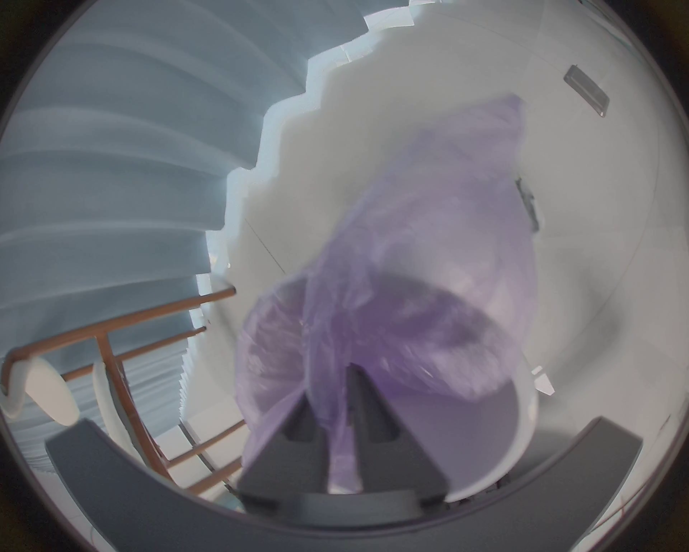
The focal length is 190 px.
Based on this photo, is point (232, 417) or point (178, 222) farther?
point (232, 417)

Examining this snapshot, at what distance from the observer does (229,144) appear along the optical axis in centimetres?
30.6

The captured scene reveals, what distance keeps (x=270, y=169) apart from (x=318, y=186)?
167 millimetres

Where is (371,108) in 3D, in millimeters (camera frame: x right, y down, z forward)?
(56, -341, 294)

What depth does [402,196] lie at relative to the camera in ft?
0.874

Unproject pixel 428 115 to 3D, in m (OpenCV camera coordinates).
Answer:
(0.155, -0.294, 0.254)

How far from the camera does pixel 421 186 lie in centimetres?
25.5

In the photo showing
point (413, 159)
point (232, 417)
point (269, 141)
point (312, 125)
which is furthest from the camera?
point (232, 417)

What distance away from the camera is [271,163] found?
1.364 ft

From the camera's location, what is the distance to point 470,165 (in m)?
0.225

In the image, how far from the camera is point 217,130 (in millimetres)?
272

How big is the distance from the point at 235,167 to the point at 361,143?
13.15 inches

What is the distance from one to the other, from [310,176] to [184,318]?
79.3 cm

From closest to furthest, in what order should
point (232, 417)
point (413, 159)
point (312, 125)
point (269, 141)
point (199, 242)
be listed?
point (413, 159)
point (312, 125)
point (269, 141)
point (199, 242)
point (232, 417)

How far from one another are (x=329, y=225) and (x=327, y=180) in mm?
97

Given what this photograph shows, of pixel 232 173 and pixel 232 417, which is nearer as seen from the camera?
pixel 232 173

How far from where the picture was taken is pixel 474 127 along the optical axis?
22.0 centimetres

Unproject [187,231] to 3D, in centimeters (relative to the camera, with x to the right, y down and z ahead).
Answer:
(-47.7, -13.8, 45.4)

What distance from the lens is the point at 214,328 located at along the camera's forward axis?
2.024ft

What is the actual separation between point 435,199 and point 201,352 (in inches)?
41.59

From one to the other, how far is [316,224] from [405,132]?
0.817 feet

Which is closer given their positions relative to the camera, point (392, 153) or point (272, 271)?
point (392, 153)

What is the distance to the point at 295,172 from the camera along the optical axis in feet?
1.263
